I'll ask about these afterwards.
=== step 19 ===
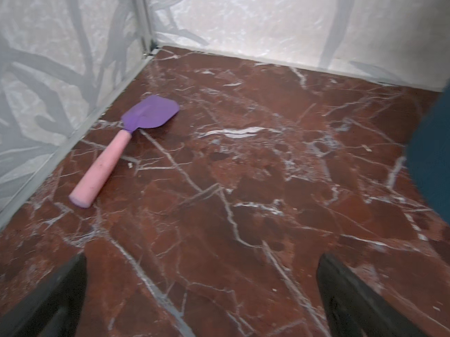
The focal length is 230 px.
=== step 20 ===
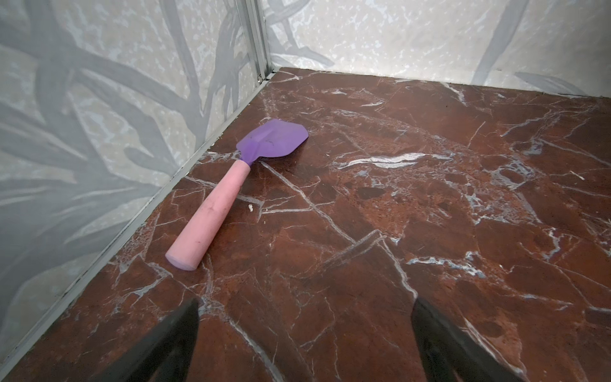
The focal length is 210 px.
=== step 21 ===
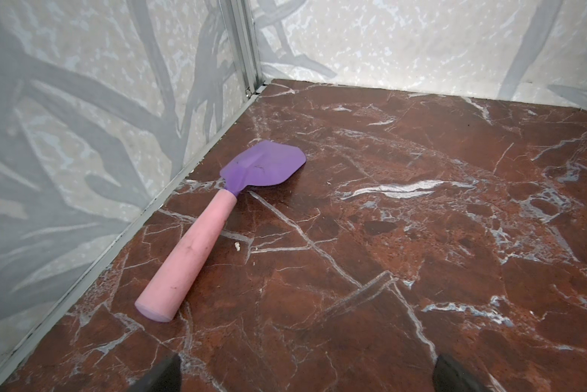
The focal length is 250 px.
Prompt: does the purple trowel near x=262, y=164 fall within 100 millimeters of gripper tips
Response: no

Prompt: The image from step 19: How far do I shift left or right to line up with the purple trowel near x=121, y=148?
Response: 102 millimeters left or so.

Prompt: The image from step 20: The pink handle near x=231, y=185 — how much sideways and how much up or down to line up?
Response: You'd go 66 millimeters left and 1 millimeter up.

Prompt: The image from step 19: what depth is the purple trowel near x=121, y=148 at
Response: I'd estimate 310 millimeters.

